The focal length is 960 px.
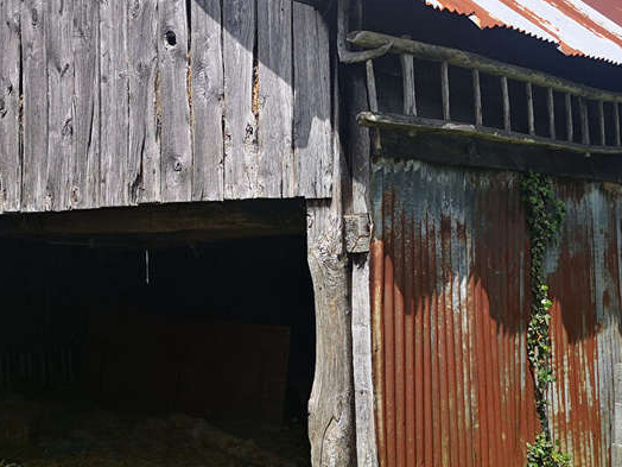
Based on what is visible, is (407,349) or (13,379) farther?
(13,379)

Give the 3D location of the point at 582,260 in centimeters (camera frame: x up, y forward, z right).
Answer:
(-22, 788, 223)

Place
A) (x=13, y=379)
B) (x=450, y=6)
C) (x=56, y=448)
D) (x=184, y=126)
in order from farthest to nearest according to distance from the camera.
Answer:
(x=13, y=379)
(x=56, y=448)
(x=184, y=126)
(x=450, y=6)

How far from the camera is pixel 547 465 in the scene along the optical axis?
711 centimetres

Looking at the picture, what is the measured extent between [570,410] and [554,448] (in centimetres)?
45

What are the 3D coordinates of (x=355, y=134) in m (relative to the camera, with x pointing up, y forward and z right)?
(0.58, 5.56, 0.26)

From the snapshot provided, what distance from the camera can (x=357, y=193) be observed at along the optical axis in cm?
558

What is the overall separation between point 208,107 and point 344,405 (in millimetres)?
2066

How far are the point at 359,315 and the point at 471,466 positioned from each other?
1518 millimetres

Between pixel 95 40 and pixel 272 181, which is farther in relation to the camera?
pixel 95 40

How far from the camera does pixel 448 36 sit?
6294 mm

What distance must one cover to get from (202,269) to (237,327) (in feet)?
4.08

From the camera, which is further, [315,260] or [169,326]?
[169,326]

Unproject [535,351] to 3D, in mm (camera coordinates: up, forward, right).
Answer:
(-865, 7136, 1666)

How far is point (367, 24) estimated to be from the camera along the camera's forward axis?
5653 millimetres

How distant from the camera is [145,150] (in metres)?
6.53

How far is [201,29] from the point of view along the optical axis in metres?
6.18

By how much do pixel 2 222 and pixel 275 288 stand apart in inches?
167

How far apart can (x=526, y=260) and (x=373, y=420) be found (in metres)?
2.15

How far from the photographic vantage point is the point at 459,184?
646 cm

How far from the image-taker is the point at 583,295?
25.8 feet

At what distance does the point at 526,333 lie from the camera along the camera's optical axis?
7.12 metres

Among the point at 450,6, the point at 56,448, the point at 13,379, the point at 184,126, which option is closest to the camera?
the point at 450,6
